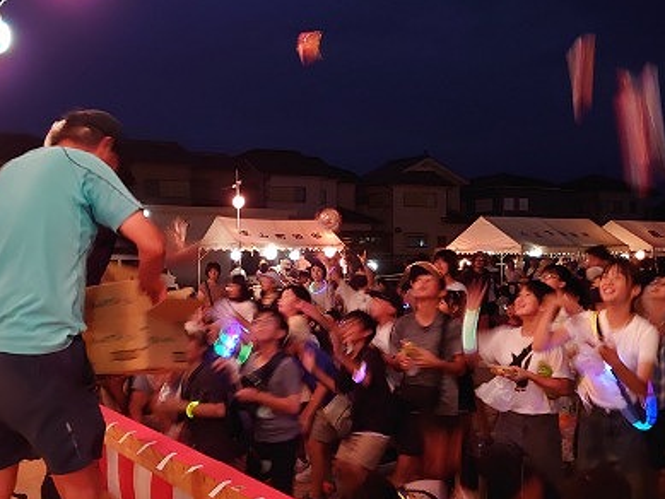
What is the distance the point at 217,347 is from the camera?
587 cm

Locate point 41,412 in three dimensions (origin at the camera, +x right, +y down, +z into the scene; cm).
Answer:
(-93, 52, 274)

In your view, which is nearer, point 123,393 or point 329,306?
point 123,393

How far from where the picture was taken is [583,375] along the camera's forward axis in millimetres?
4793

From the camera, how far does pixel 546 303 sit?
5.16m

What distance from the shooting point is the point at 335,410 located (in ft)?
18.8

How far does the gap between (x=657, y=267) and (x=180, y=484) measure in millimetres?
6330

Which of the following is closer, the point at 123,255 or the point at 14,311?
the point at 14,311

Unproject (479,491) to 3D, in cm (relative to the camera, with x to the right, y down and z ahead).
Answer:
(79, 130, 465)

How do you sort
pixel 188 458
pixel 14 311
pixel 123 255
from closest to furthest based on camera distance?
pixel 14 311
pixel 188 458
pixel 123 255

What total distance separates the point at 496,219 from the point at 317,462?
1870cm

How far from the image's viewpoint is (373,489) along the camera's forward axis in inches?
167

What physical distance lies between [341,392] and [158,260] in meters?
3.15

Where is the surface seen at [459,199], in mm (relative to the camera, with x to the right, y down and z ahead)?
(7480, -2981, 51534)

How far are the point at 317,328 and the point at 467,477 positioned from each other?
2.72 metres

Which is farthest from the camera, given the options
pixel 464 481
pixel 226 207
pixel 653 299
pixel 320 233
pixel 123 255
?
pixel 226 207

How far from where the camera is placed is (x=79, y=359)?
2.84 meters

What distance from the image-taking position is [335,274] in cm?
1376

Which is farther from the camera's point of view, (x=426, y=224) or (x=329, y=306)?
(x=426, y=224)

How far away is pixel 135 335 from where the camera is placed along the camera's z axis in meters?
3.07

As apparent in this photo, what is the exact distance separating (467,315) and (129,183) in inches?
95.9

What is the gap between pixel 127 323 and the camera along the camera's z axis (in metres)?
3.07

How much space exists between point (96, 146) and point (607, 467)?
2996 mm
